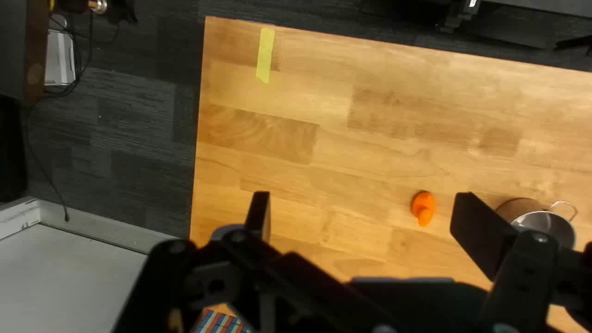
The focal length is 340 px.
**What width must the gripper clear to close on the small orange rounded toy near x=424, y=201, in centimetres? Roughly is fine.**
4 cm.

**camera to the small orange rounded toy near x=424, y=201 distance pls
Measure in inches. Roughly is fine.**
23 in.

